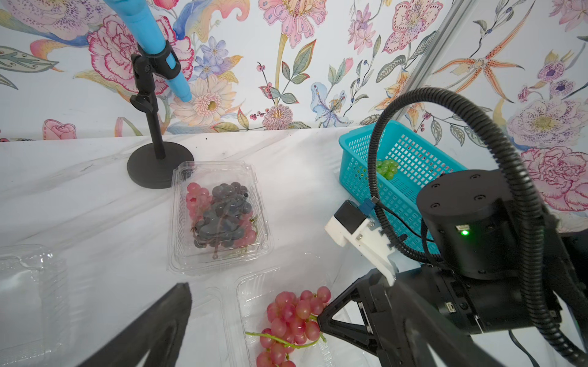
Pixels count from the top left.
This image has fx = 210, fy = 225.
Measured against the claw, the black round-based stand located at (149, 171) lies left.
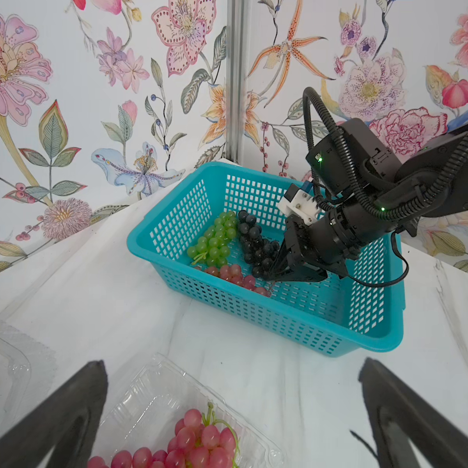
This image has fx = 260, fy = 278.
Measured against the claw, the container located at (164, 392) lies left.
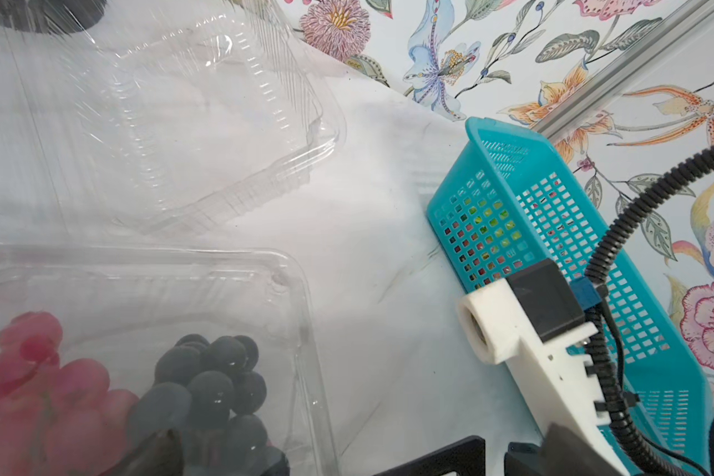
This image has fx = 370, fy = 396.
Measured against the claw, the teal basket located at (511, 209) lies right.
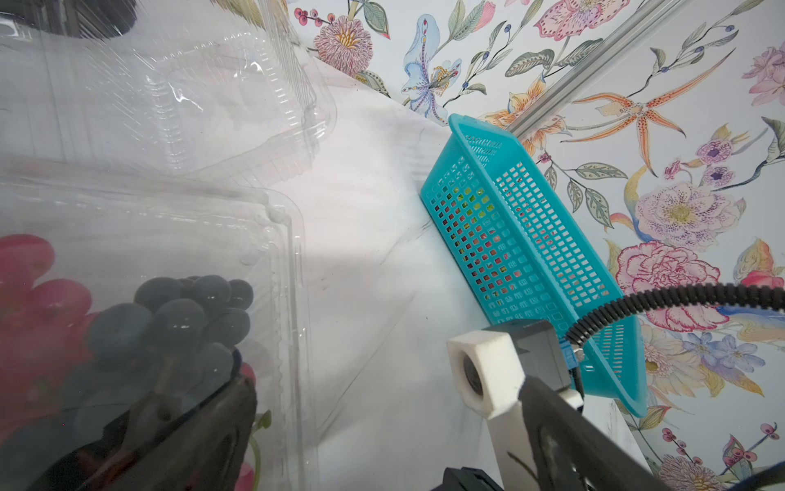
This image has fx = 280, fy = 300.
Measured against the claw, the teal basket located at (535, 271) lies right.
